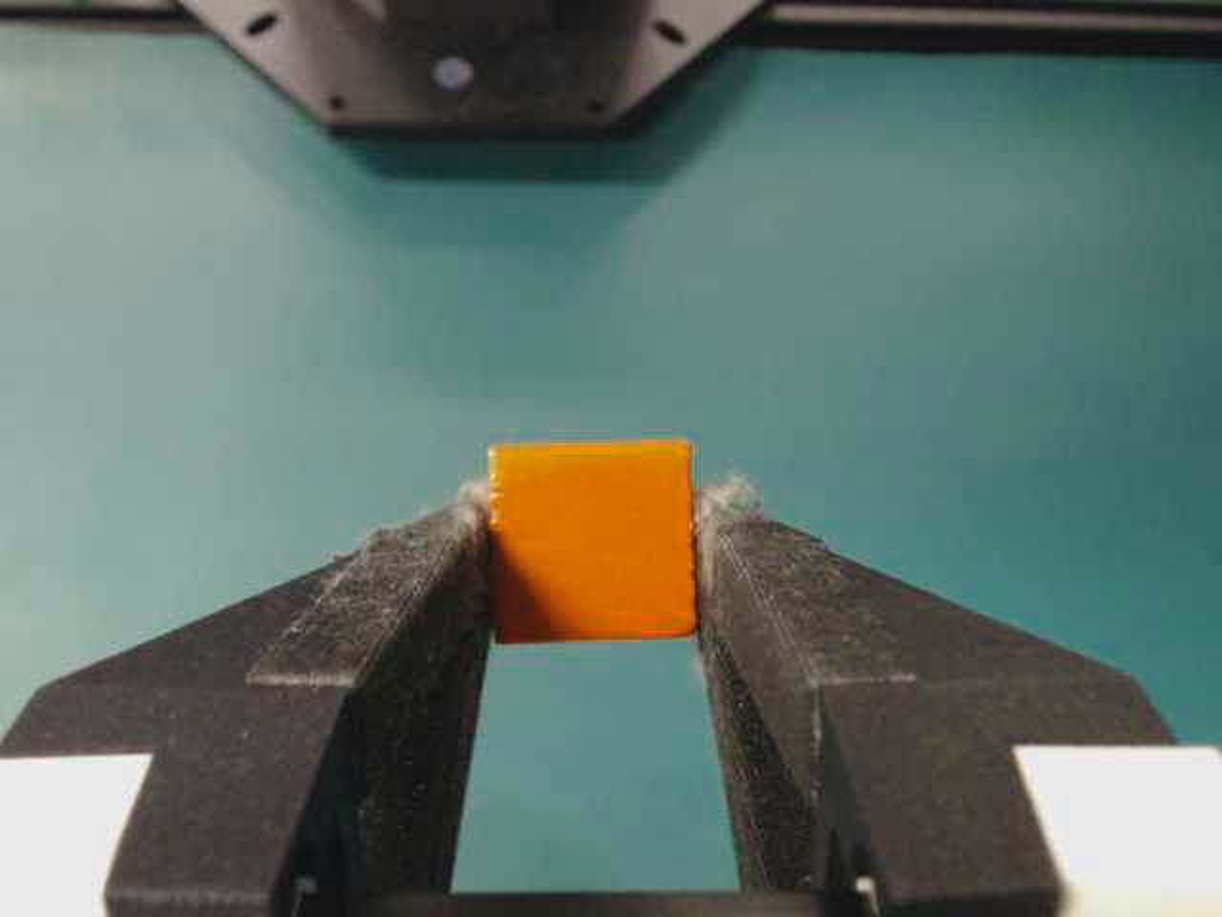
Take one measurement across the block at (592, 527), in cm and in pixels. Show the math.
Physical span ≈ 2.5 cm
Edge pixels: (591, 443), (595, 641)
Span in pixels = sqrt((595 - 591)^2 + (641 - 443)^2) = 198 px
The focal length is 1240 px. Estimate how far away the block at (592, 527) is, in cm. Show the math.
Depth = focal length * physical span / span in pixels = 1240 * 2.5 / 198 = 15.7 cm
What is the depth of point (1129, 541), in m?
0.35
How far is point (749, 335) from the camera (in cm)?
36.4
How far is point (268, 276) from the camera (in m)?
0.36
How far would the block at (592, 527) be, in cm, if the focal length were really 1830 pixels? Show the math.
Depth = focal length * physical span / span in pixels = 1830 * 2.5 / 198 = 23.1 cm
